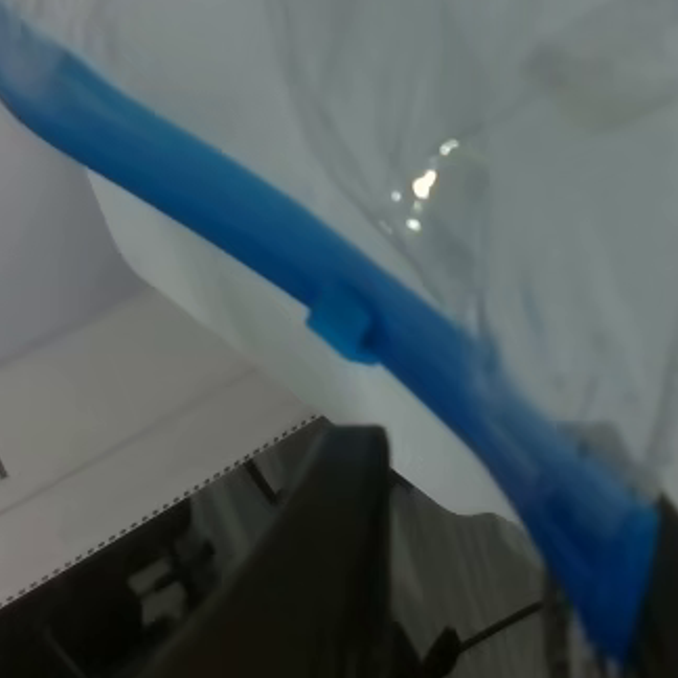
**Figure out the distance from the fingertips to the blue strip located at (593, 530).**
approx. 2.7 cm

